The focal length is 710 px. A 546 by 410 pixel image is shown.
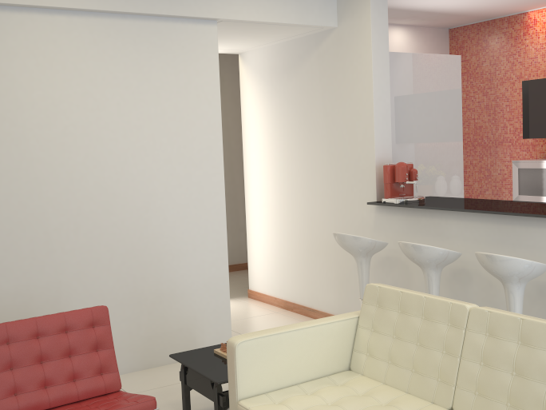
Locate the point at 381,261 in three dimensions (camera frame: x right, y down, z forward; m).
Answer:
(0.94, 0.49, 6.05)

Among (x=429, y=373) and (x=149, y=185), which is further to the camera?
(x=149, y=185)

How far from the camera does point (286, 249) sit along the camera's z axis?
7.38m

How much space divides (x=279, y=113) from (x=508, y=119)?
10.3 ft

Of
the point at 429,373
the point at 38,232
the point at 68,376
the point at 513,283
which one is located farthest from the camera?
the point at 38,232

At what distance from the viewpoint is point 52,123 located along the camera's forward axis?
5.16m

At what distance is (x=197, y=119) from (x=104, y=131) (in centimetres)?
77

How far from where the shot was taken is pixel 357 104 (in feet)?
20.3

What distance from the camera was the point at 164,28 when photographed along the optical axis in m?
5.57

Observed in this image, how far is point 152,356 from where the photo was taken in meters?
5.65

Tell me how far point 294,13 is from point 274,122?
1511 millimetres

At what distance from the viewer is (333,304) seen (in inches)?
265

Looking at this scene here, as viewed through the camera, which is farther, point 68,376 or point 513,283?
point 513,283

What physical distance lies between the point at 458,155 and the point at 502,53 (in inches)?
99.0

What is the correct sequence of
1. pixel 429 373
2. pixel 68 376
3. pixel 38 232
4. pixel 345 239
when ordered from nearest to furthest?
pixel 429 373
pixel 68 376
pixel 38 232
pixel 345 239

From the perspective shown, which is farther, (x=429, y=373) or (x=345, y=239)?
(x=345, y=239)

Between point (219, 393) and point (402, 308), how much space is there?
118cm

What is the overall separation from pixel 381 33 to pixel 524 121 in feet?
9.31

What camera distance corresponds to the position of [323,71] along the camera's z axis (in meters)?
6.56

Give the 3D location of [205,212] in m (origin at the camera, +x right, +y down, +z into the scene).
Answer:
(-0.55, 0.07, 5.83)

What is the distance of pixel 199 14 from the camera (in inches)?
221

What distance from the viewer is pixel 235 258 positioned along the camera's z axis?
9927mm

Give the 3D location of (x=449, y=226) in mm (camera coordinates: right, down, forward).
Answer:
(1343, 163, 5331)
